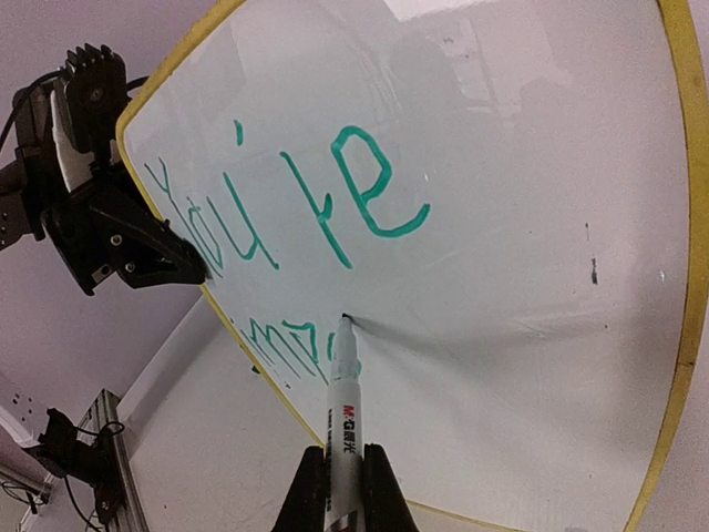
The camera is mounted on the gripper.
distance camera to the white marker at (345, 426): 10.3 centimeters.
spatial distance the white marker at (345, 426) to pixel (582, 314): 7.2 centimeters.
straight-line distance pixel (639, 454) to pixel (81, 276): 30.5 centimeters.
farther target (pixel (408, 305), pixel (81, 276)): Pixel (81, 276).
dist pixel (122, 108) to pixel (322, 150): 14.3 centimeters.
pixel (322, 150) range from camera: 10.1 centimeters.
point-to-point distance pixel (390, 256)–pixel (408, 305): 1.9 centimeters.
